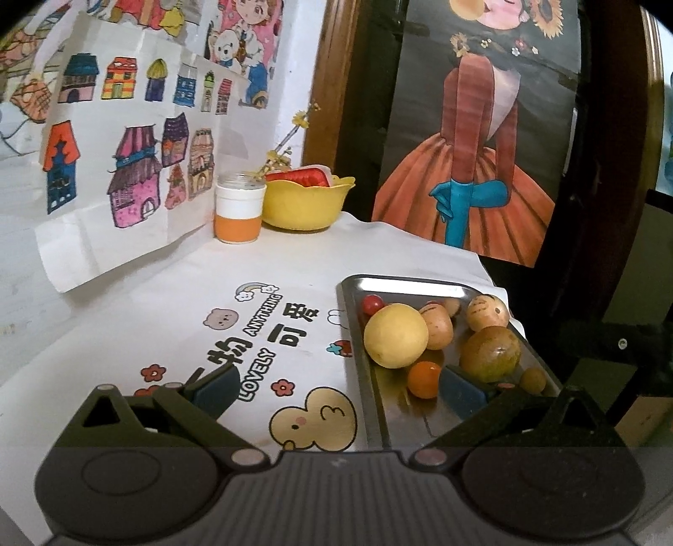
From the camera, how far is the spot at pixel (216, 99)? 38.1 cm
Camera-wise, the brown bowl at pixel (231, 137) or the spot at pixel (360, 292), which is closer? not in this picture
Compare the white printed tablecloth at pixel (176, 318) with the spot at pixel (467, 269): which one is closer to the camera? the white printed tablecloth at pixel (176, 318)
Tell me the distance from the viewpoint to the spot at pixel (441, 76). 70.8 cm
